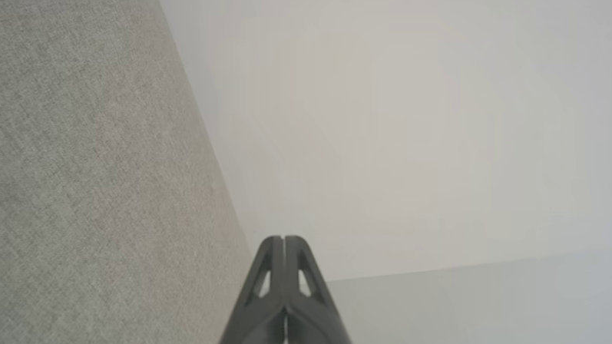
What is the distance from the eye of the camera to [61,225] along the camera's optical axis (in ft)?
0.581

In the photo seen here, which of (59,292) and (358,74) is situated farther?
(358,74)

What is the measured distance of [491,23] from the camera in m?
0.519

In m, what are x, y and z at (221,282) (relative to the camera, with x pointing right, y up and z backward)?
(-0.082, -0.108, -0.362)

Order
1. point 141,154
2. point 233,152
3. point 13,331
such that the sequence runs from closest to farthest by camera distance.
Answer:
point 13,331
point 141,154
point 233,152

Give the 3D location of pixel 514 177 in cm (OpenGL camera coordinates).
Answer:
(35.4, -0.9, -65.0)

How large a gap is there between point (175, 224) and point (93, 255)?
9.3 centimetres

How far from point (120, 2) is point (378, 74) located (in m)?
0.393

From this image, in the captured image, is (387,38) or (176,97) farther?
(387,38)

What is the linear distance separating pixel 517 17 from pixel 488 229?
0.381 m

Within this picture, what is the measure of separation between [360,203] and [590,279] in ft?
1.667

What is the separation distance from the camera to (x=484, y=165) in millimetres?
641

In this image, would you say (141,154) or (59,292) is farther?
(141,154)

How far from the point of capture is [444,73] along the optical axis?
56.5 centimetres

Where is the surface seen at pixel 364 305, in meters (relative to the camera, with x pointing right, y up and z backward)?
(0.133, -0.303, -0.856)

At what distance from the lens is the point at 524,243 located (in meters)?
0.726

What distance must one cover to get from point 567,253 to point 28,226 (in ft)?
2.819

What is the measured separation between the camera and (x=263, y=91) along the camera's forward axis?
1.980ft

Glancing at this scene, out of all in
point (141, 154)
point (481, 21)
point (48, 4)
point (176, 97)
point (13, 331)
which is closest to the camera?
point (13, 331)

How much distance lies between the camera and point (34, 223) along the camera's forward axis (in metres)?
0.162

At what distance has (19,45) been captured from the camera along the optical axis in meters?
0.169

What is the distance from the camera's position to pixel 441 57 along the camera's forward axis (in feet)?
1.814

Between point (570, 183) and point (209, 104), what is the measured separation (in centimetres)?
62.2
